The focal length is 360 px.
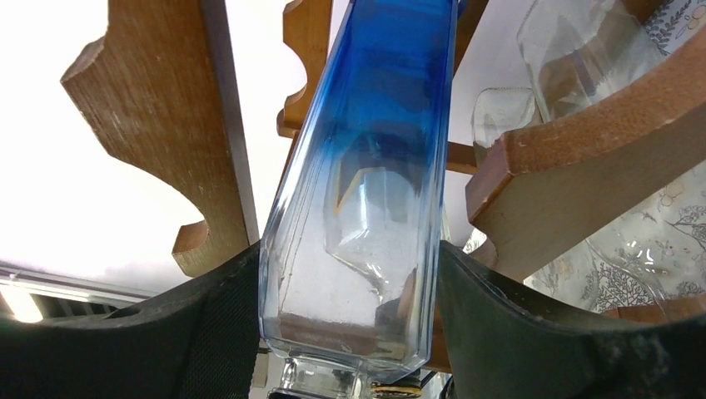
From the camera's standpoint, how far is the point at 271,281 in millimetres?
114

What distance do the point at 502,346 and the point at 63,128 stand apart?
0.647 metres

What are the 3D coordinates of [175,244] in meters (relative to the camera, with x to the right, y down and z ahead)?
(-0.083, 0.019, 0.165)

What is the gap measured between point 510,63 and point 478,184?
366mm

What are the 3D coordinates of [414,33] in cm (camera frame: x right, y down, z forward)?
(2.8, -8.2, 17.3)

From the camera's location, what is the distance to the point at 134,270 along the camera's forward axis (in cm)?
71.2

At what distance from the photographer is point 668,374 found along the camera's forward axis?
0.132 ft

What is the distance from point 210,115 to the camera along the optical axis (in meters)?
0.089

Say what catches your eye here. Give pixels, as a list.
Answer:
- blue-tinted square glass wine bottle (366, 166)

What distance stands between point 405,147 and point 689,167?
0.267 ft

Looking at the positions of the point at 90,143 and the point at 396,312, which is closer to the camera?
the point at 396,312

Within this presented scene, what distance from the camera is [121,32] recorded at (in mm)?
71

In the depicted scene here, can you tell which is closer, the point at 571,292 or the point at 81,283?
the point at 571,292

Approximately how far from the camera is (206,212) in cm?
12.7

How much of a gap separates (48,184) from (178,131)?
67.4 centimetres

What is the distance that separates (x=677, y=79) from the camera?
7.2 cm

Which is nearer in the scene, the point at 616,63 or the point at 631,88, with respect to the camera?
the point at 631,88

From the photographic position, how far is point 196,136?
0.095 meters
